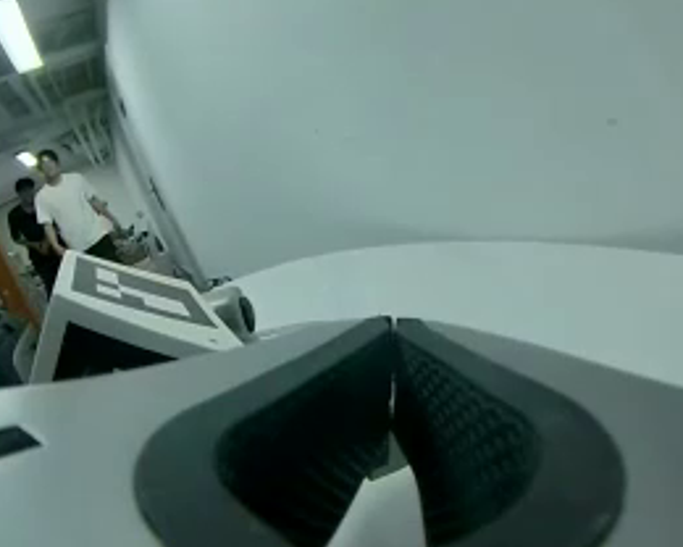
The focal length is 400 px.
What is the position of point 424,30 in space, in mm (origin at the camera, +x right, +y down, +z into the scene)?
(87, -259, 368)

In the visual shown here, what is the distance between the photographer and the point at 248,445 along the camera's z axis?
7.2 cm

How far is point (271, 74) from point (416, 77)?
15.11 inches

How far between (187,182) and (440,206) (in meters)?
1.622

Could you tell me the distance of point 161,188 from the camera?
2.730m

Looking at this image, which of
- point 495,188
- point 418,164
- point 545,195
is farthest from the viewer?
point 418,164

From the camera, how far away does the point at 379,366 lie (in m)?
0.106

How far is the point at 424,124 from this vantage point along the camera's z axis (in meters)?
0.456

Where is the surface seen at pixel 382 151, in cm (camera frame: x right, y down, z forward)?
(5.7, -17.3, 55.3)

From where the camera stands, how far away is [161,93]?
5.015 ft

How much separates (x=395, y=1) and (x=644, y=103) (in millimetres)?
293

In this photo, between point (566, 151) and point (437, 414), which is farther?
point (566, 151)

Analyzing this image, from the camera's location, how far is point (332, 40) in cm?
49.8

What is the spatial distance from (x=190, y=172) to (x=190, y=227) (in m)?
0.813

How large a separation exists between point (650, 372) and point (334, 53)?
526 mm

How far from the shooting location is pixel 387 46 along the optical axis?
42.4 centimetres

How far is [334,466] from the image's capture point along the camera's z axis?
0.313 ft

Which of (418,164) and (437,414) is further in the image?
(418,164)

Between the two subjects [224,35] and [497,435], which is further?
[224,35]

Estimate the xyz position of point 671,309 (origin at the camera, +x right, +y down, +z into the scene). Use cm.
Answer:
(24.7, 4.6, 25.8)

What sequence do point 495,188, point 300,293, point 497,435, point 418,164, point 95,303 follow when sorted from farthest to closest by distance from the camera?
1. point 300,293
2. point 418,164
3. point 495,188
4. point 95,303
5. point 497,435

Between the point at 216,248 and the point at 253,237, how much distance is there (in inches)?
29.35

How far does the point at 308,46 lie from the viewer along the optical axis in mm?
551
